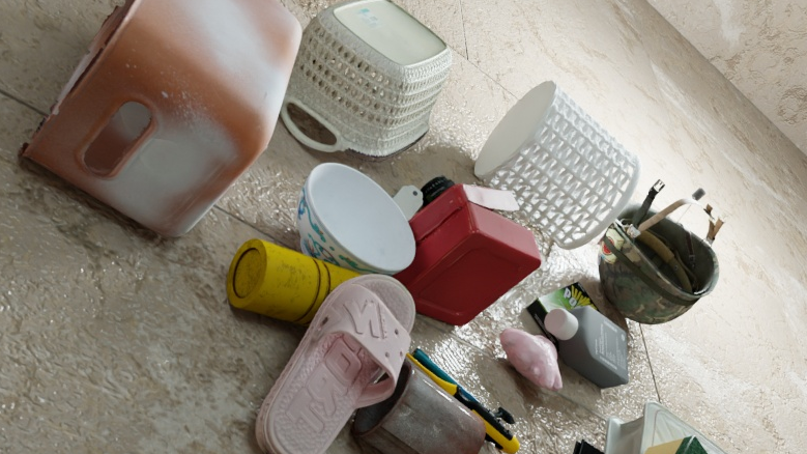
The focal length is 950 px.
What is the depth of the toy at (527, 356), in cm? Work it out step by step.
Opposite edges: (499, 337), (562, 383)
Physical span ≈ 10.3 cm
Apparent span = √((562 - 499)² + (383 - 337)²) = 78 px
Distance from the camera = focal length × physical span / apparent span = 950 × 10.3 / 78 = 125.4 cm
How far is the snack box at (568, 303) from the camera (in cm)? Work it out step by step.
Opposite edges: (529, 316), (588, 293)
Physical span ≈ 9.2 cm
Apparent span = √((588 - 529)² + (316 - 293)²) = 63 px
Distance from the camera = focal length × physical span / apparent span = 950 × 9.2 / 63 = 138.7 cm
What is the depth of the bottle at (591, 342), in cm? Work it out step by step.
Opposite edges: (545, 316), (629, 378)
Physical span ≈ 14.5 cm
Apparent span = √((629 - 545)² + (378 - 316)²) = 104 px
Distance from the camera = focal length × physical span / apparent span = 950 × 14.5 / 104 = 132.5 cm
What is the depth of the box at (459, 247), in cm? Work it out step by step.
Opposite edges: (417, 313), (527, 228)
Physical span ≈ 16.5 cm
Apparent span = √((527 - 417)² + (313 - 228)²) = 139 px
Distance from the camera = focal length × physical span / apparent span = 950 × 16.5 / 139 = 112.8 cm
